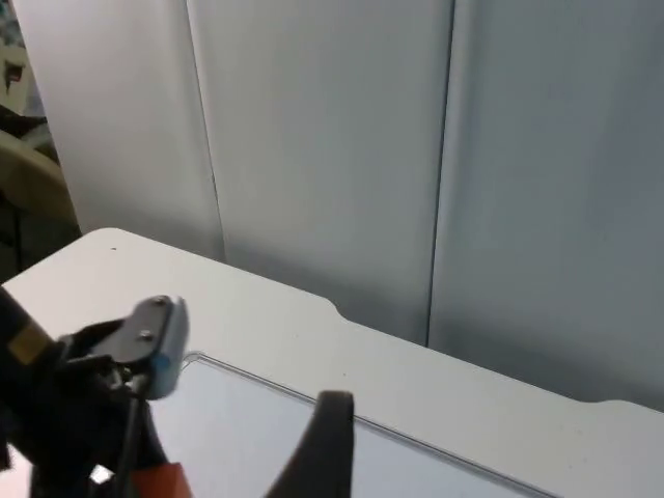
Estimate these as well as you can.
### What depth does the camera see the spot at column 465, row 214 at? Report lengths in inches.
approx. 31.2 inches

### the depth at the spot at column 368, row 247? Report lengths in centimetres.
approx. 91.4 centimetres

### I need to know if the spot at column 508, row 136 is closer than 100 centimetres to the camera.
yep

